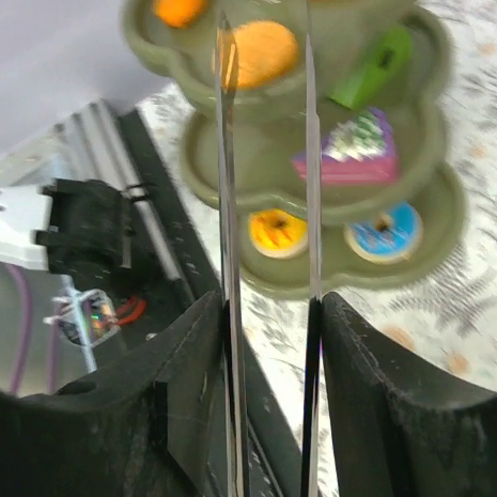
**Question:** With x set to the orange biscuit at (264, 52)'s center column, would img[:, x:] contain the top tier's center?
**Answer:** yes

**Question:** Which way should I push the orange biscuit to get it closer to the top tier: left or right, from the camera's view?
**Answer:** right

